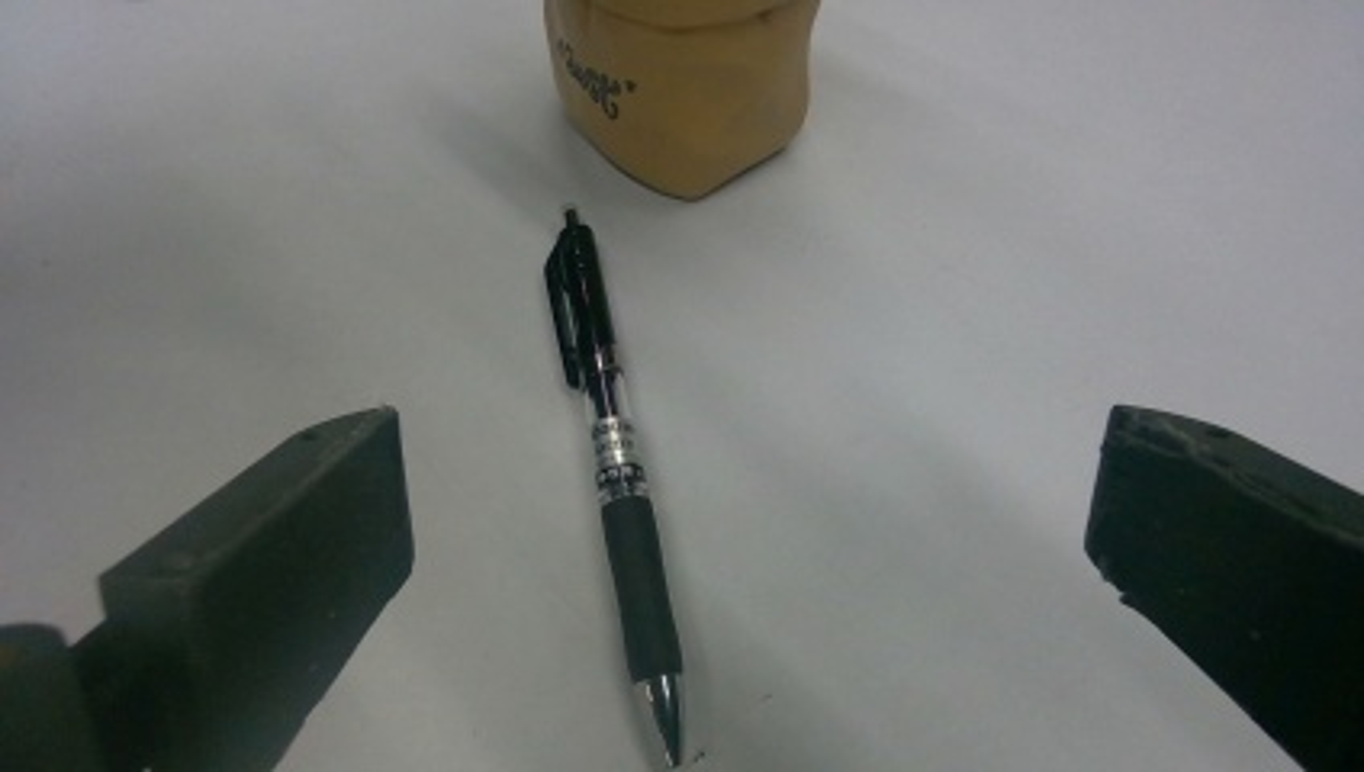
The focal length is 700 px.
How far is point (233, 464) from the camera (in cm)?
17.2
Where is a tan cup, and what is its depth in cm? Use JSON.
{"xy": [680, 72], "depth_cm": 17.9}
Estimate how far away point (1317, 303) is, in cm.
19.3
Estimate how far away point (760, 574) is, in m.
0.156
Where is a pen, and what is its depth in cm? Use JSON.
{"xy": [583, 329], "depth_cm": 18.3}
